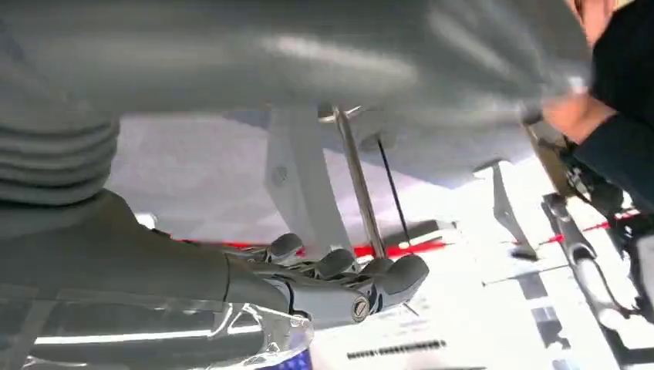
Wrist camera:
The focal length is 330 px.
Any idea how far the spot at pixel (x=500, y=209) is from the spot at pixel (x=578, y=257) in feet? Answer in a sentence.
The distance from the spot at pixel (x=500, y=209) to the spot at pixel (x=578, y=257) is 5.8 ft.
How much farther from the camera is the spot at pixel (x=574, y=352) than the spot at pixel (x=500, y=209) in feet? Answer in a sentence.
The difference in camera distance, the spot at pixel (x=574, y=352) minus the spot at pixel (x=500, y=209), is 4.1 ft.
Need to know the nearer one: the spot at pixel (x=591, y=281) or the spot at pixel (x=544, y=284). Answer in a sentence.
Depth-wise, of the spot at pixel (x=591, y=281) and the spot at pixel (x=544, y=284), the nearer is the spot at pixel (x=591, y=281).
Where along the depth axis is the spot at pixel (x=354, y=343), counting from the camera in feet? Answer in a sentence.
The spot at pixel (x=354, y=343) is at a depth of 18.2 ft.
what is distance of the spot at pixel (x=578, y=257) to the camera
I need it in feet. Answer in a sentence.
The distance from the camera to the spot at pixel (x=578, y=257) is 5.1 ft.
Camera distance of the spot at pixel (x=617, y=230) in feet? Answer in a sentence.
From where the picture was taken, the spot at pixel (x=617, y=230) is about 5.0 ft away.
